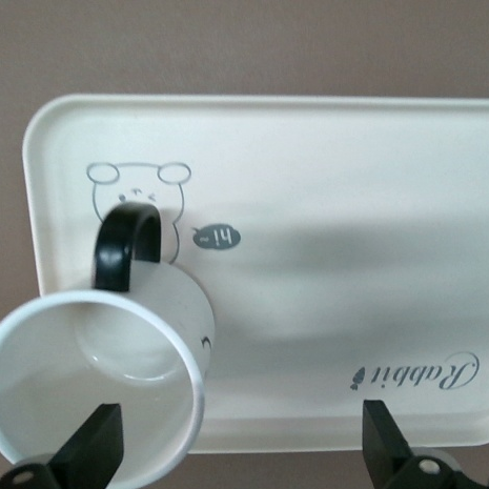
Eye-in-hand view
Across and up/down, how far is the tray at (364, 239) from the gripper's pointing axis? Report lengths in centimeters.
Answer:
right by 7, then up by 7
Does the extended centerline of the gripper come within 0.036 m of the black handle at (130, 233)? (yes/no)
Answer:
no
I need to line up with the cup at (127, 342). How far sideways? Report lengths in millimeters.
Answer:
left by 80
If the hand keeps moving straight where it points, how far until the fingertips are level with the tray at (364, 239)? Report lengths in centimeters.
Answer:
9
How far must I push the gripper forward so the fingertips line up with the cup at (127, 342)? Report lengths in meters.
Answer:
0.09
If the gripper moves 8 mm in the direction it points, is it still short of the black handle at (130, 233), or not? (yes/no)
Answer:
yes
